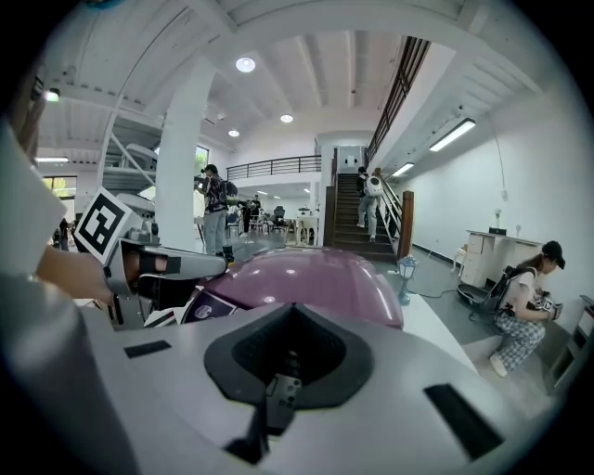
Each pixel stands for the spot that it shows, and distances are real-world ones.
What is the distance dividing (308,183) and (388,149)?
4346 mm

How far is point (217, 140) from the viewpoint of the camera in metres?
6.255

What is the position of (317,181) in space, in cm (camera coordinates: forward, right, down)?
(631.5, 101.4, -252.1)

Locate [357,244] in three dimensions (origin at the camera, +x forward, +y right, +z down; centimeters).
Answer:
(270.0, 124.4, 19.4)

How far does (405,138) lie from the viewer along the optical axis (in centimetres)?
196.4

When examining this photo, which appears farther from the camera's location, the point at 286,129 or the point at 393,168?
the point at 286,129

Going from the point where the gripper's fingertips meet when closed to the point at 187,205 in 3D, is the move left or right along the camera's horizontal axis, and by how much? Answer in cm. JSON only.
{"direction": "left", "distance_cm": 88.0}

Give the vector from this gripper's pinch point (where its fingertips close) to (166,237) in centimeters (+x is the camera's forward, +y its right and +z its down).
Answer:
(74.2, -98.5, -3.7)

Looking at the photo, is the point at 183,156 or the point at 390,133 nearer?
the point at 183,156

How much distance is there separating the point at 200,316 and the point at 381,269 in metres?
2.449

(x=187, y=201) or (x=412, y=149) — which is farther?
(x=412, y=149)

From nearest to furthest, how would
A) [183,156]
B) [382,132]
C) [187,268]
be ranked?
[187,268]
[183,156]
[382,132]

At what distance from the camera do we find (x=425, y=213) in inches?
118.06

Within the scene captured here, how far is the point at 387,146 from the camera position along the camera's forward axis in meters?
2.630

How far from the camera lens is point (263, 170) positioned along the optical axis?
704.1cm

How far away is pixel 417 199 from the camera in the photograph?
3.406 m

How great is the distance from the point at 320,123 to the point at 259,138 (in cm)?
340.5

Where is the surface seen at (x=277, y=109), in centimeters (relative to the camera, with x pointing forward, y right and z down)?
(563.5, -96.4, -628.0)

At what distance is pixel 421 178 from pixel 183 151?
506.1 cm

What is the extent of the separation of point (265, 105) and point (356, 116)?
440.2cm

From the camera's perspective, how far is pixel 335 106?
5.401 m

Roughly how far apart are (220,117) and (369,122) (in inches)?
284.72

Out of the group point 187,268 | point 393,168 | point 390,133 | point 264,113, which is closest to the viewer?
point 187,268

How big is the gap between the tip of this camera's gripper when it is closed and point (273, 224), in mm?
6105

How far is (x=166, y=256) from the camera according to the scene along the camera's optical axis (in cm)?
11.7

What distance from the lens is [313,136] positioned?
20.171 ft
